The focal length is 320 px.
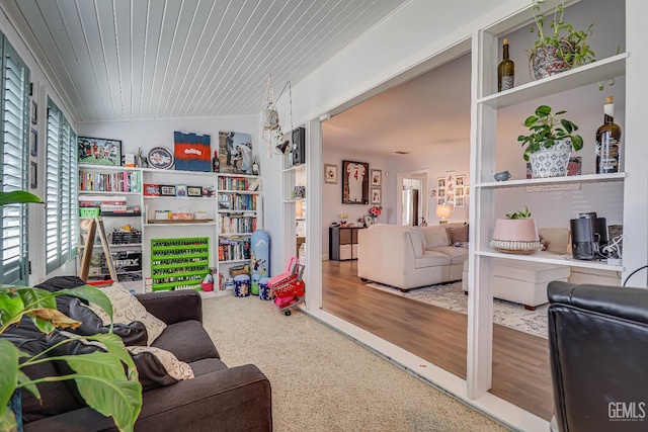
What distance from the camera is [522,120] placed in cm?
507

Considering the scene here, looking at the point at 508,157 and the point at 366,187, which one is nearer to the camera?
the point at 508,157

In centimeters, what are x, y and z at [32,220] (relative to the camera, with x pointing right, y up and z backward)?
(-207, -3, -230)

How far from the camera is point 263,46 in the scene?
2676 mm

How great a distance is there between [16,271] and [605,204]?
6.78 m

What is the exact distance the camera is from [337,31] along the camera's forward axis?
2.65 meters

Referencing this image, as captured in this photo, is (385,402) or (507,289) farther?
(507,289)

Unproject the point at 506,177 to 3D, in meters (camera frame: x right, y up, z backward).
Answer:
(1.00, 0.21, -1.77)

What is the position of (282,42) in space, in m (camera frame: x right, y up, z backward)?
(-0.34, 1.44, -2.69)

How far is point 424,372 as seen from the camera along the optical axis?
2232 mm

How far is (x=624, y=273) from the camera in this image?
1312 millimetres

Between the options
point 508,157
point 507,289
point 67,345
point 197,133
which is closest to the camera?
point 67,345

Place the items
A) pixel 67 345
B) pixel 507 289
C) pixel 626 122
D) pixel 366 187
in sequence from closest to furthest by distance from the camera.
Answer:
pixel 67 345 < pixel 626 122 < pixel 507 289 < pixel 366 187

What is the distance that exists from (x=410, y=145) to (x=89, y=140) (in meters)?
5.81

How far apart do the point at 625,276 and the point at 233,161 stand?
14.3 ft

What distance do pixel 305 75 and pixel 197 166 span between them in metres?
1.96

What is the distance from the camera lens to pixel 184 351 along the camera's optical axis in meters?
1.76

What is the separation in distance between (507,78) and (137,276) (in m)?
4.38

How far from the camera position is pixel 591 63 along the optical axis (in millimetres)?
1455

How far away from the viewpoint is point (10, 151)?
6.29 ft

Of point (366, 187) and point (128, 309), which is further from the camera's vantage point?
point (366, 187)

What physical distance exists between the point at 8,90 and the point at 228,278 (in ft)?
10.7

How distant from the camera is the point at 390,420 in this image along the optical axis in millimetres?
1768
